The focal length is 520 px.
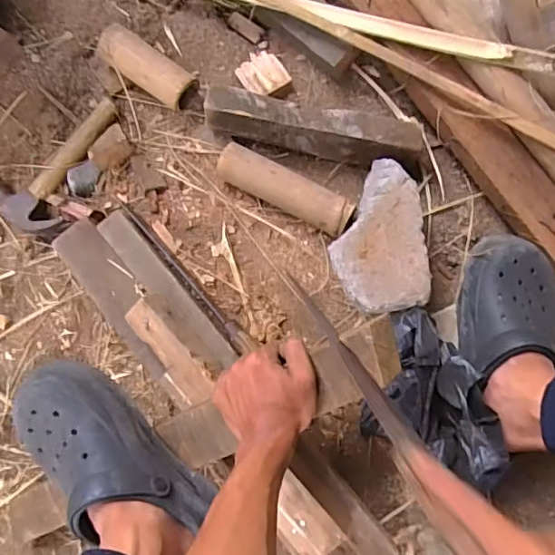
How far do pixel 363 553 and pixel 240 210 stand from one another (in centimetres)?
44.4

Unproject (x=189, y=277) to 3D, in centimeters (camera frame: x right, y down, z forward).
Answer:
(-11.7, -0.1, 69.6)

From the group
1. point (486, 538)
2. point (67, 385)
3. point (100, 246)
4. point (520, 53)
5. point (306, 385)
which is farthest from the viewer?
point (100, 246)

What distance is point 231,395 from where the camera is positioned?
50.7 centimetres

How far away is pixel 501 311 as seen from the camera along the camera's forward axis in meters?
0.60

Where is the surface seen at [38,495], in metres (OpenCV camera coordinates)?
(-0.294, 0.269, 0.643)

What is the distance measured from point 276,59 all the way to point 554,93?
35.8 centimetres

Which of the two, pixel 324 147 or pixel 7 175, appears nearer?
pixel 324 147

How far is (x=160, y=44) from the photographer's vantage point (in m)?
0.74

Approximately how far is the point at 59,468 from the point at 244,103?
46.9 cm

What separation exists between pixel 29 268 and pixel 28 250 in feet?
0.09

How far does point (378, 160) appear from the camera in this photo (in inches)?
26.03

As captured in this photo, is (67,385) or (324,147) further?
(324,147)

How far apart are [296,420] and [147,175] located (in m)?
0.41

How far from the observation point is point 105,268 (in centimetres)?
67.2

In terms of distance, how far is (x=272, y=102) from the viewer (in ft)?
2.18

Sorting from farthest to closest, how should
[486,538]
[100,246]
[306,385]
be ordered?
[100,246] → [306,385] → [486,538]

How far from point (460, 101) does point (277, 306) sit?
1.117 feet

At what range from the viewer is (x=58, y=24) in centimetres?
75.2

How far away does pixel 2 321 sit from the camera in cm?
71.1

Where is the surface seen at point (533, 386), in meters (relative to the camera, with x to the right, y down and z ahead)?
(0.266, 0.113, 0.542)

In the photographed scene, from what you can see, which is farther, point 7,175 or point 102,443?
point 7,175

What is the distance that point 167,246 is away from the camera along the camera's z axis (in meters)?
0.71
